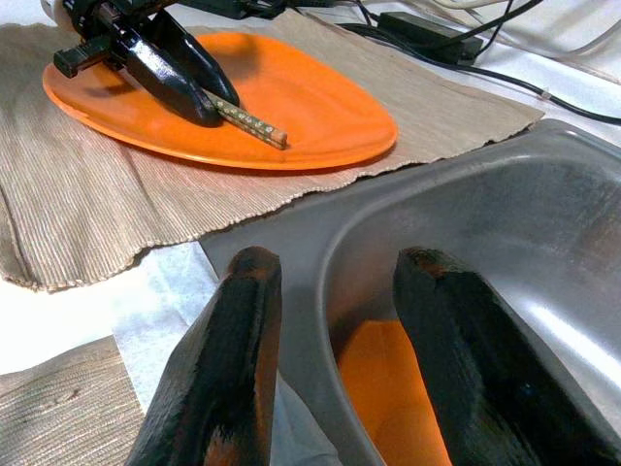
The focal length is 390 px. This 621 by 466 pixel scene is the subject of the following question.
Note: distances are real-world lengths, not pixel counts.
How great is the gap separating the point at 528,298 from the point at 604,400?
0.342 feet

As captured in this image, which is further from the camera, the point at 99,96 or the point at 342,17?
the point at 342,17

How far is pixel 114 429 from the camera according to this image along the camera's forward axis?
114 mm

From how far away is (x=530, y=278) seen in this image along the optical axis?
0.395 metres

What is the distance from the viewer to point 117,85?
0.890ft

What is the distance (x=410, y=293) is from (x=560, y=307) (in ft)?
1.248

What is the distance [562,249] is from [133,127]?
383 mm

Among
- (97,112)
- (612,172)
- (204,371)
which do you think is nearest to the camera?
(204,371)

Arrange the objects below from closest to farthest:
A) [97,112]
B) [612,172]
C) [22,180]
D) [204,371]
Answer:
[204,371] → [22,180] → [97,112] → [612,172]

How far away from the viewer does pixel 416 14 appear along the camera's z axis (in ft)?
1.836

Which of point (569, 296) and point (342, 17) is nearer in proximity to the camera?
point (569, 296)

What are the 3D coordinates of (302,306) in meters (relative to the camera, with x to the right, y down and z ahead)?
(-0.003, 0.034, 0.169)

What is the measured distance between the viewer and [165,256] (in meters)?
0.170

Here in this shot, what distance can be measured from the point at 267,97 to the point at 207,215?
0.509 feet

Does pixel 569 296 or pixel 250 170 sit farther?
pixel 569 296

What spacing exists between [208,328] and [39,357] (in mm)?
98

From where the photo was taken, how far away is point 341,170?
0.808 ft

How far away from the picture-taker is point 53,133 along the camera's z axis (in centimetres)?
22.4

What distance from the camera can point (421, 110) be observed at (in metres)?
0.351

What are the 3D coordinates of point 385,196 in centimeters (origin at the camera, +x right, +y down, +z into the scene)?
(4.8, -2.0, 24.7)

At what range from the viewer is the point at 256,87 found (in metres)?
0.322

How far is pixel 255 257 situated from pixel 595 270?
0.389 m

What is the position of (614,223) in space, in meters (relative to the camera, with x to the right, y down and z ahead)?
(0.267, -0.004, 0.341)
